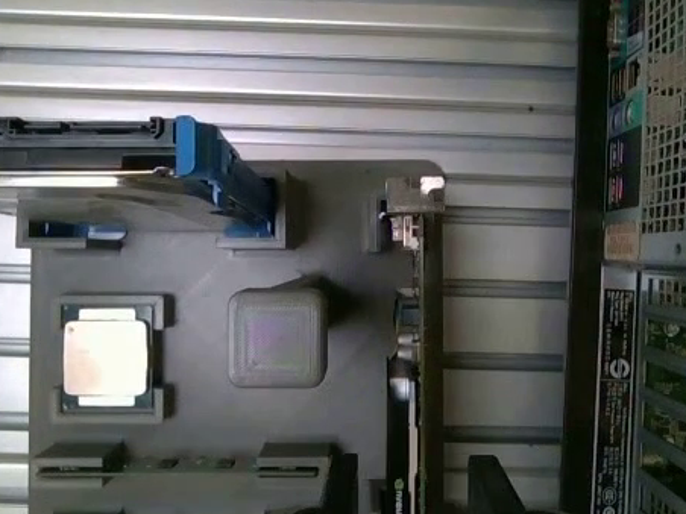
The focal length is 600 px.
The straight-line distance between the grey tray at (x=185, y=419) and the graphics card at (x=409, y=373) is 13.8 cm.
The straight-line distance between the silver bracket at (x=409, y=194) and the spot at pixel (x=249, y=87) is 16.7 cm.
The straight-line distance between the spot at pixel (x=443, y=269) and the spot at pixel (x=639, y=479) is 14.4 cm.
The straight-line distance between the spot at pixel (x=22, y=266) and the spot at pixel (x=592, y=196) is 30.7 cm.
